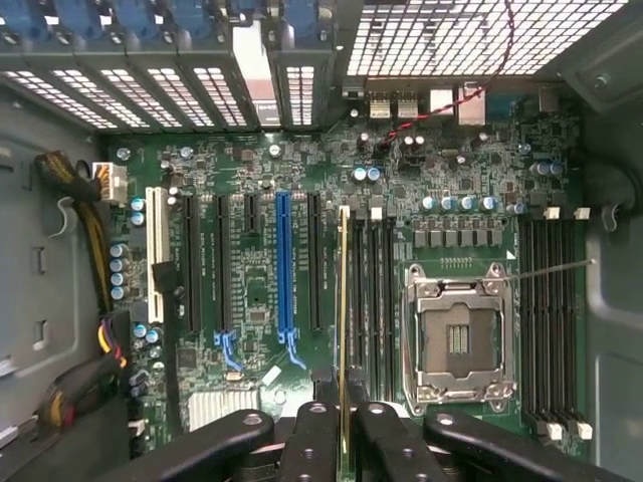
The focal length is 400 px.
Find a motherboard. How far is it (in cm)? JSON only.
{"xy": [445, 210], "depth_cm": 26.5}
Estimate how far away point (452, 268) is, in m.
0.27
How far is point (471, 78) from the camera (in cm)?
23.4
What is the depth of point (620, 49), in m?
0.19
